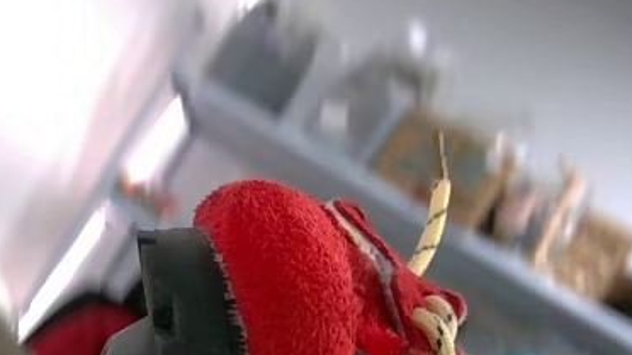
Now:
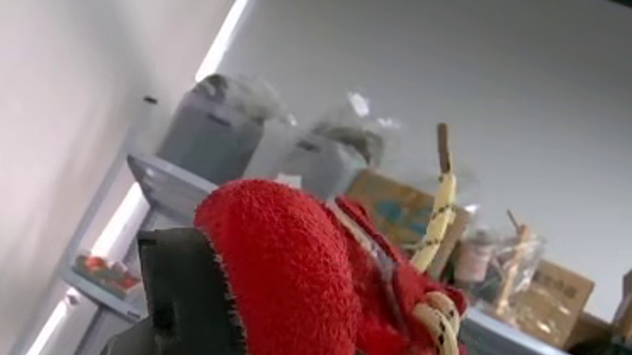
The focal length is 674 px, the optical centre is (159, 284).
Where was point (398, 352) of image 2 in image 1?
on the gripper
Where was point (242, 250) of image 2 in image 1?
on the gripper
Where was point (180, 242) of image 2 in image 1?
on the gripper
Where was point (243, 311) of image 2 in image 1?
on the gripper
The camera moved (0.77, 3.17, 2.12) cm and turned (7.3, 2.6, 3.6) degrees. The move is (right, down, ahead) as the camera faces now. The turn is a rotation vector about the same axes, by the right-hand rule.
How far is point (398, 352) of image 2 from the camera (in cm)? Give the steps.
In image 1: it moves with the camera, so can't triangulate
Estimated depth ≈ 10.1 cm
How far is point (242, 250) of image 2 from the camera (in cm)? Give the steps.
In image 1: it moves with the camera, so can't triangulate
Estimated depth ≈ 7.6 cm
